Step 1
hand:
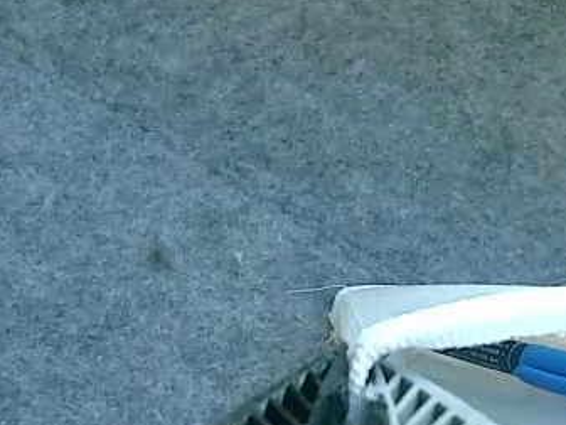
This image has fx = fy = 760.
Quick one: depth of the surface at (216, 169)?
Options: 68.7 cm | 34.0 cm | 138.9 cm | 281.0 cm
34.0 cm
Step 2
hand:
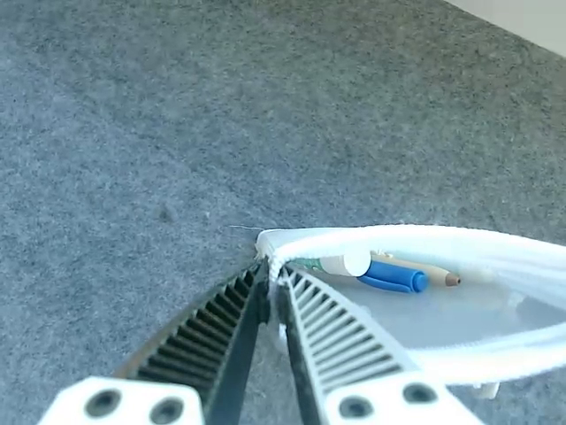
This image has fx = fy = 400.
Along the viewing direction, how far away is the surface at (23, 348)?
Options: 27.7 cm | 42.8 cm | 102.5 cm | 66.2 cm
27.7 cm
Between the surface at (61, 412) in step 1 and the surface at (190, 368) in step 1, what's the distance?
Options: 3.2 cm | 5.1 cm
5.1 cm
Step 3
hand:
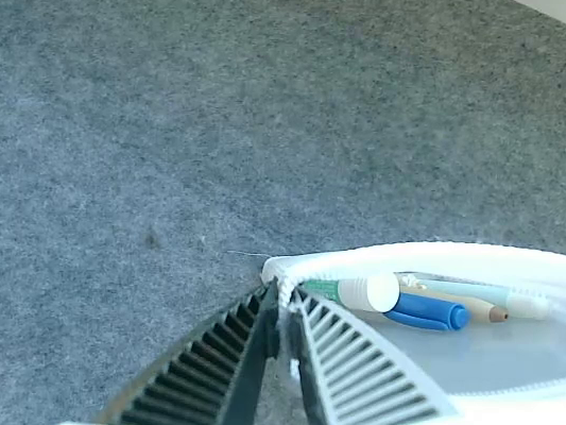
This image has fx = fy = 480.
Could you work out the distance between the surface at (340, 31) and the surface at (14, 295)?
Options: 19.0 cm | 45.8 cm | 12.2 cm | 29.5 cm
29.5 cm
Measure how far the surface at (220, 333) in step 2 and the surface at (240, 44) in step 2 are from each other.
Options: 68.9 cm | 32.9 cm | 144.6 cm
32.9 cm
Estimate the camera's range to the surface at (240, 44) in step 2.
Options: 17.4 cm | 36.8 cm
36.8 cm
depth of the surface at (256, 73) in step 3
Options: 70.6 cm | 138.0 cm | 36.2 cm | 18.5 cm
36.2 cm
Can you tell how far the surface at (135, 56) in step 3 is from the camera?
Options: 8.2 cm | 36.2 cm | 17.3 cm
36.2 cm
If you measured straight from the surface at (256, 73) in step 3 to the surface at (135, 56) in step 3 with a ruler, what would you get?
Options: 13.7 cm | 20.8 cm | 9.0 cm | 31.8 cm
9.0 cm
